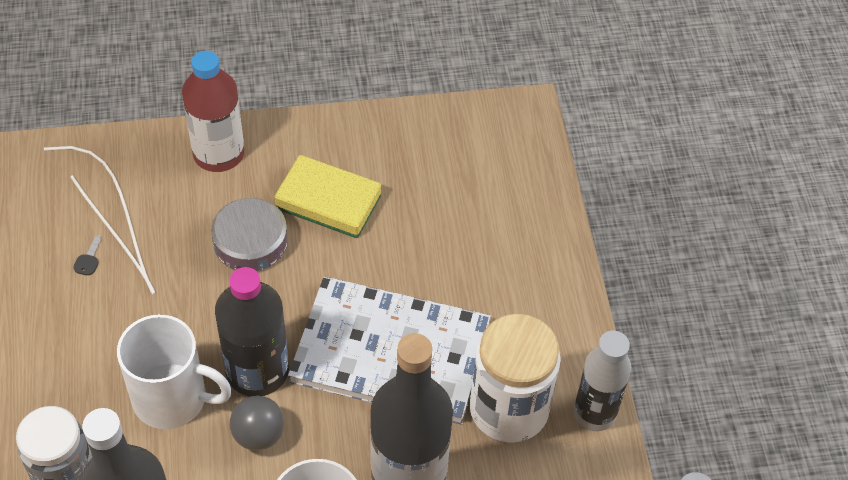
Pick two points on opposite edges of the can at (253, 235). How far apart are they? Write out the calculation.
Real span ≈ 8.3 cm
Edge pixels: (212, 235), (286, 235)
Span in the image = 286 - 212 = 74 px
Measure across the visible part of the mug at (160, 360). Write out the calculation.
Real span ≈ 12.3 cm
Edge pixels: (138, 320), (193, 418)
Span in the image = sqrt((193 - 138)^2 + (418 - 320)^2) = 112 px
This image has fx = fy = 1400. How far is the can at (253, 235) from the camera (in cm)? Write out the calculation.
Distance = focal length * real span / span in the image = 1400 * 8.3 / 74 = 157.0 cm
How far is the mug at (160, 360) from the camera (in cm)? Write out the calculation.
Distance = focal length * real span / span in the image = 1400 * 12.3 / 112 = 153.8 cm
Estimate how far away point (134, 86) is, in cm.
253.3
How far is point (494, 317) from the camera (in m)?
1.571
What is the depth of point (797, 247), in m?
2.375
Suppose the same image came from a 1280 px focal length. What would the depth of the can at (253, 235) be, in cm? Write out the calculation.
Distance = focal length * real span / span in the image = 1280 * 8.3 / 74 = 143.6 cm
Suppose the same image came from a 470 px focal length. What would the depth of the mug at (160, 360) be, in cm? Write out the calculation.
Distance = focal length * real span / span in the image = 470 * 12.3 / 112 = 51.6 cm
